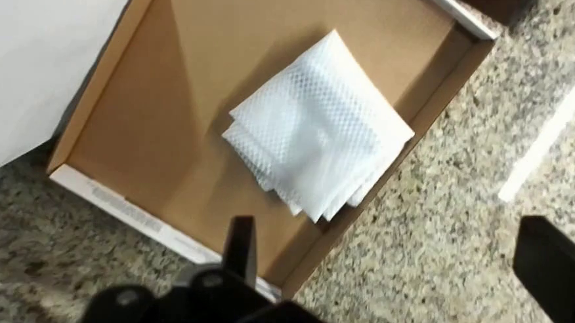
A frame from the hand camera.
Prompt: How far away does the folded white towels near (323, 129) sit from the point where this was shot? Use inches. Answer in a sentence.
Response: Seen from the camera, the folded white towels near (323, 129) lies at a depth of 20.7 inches.

Prompt: Straight-line distance, the folded white towels near (323, 129) to point (10, 261)? Use inches. Answer in a sentence.
Response: In the real scene, the folded white towels near (323, 129) and point (10, 261) are separated by 15.1 inches, point to point.

Prompt: As seen in the photo, which lies farther from the camera: point (11, 35) or point (407, 39)? Answer in a sentence.
Response: From the camera's viewpoint, the farther of point (11, 35) and point (407, 39) is point (407, 39).

Prompt: Check whether the distance from the camera to point (323, 85) exceeds 40 inches. (yes/no)
Response: No

Prompt: What is the distance between the camera and the shallow cardboard tray near (140, 84)? Use inches. Answer in a sentence.
Response: The depth of the shallow cardboard tray near (140, 84) is 21.7 inches.

Prompt: depth from camera for point (194, 172)
Use inches. Answer in a sentence.
Response: Relative to the camera, point (194, 172) sits at a depth of 22.8 inches.

Prompt: Measure how far the shallow cardboard tray near (140, 84) and point (248, 308) are from each other. Use inches. Answer in a sentence.
Response: The shallow cardboard tray near (140, 84) and point (248, 308) sit about 19.3 inches from each other.

Prompt: Which is the closer of the two, point (248, 308) or point (10, 261)? Answer in a sentence.
Response: In this photo, of point (248, 308) and point (10, 261), the one closer to the camera is point (248, 308).

